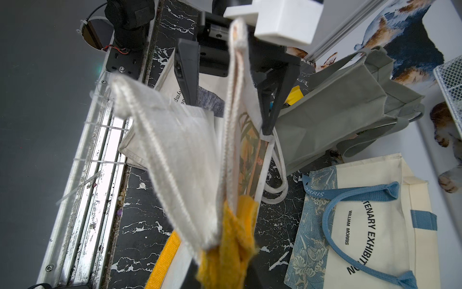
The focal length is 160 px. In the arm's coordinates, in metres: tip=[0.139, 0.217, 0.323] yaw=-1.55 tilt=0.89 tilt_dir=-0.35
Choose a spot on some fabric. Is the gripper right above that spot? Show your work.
Fabric: at (225, 261)
Where the gripper would land: (166, 216)
Gap right in the image ≈ -0.015 m (measured in the arm's xy plane; from this camera angle, the point appears right of the landing spot)
Gap up in the image ≈ -0.002 m
Image right, in the arm's axes = (cos(yaw), sin(yaw)) = (cos(-1.55), sin(-1.55)) = (0.021, -1.000)
Image up, in the arm's axes = (-sin(yaw), cos(yaw)) = (1.000, 0.021)
Move = gap right · image right + gap up · image up = -0.015 · (0.021, -1.000) + (-0.002) · (1.000, 0.021) = (-0.002, 0.015) m
New position = tip + move = (0.139, 0.217) + (-0.002, 0.015) = (0.137, 0.232) m
Length of the move = √((-0.002)² + 0.015²) = 0.015 m
Lined up (within 0.02 m)? 0.015 < 0.02, so yes
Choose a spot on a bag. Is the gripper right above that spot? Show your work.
Bag: at (381, 253)
Where the gripper would land: (166, 216)
Gap right in the image ≈ 0.369 m
Gap up in the image ≈ -0.054 m
Image right, in the arm's axes = (cos(yaw), sin(yaw)) = (cos(-1.55), sin(-1.55)) = (0.021, -1.000)
Image up, in the arm's axes = (-sin(yaw), cos(yaw)) = (1.000, 0.021)
Move = gap right · image right + gap up · image up = 0.369 · (0.021, -1.000) + (-0.054) · (1.000, 0.021) = (-0.046, -0.370) m
New position = tip + move = (0.139, 0.217) + (-0.046, -0.370) = (0.093, -0.153) m
Length of the move = √((-0.046)² + (-0.370)²) = 0.373 m
Lined up (within 0.02 m)? 0.373 ≥ 0.02, so no
